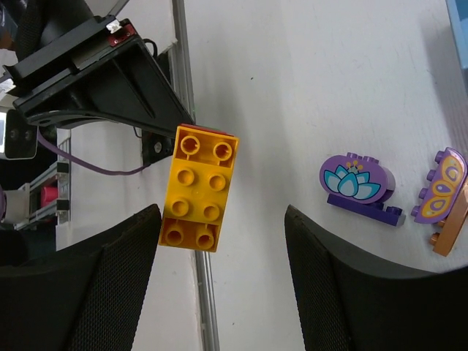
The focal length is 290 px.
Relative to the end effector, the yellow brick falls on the left.
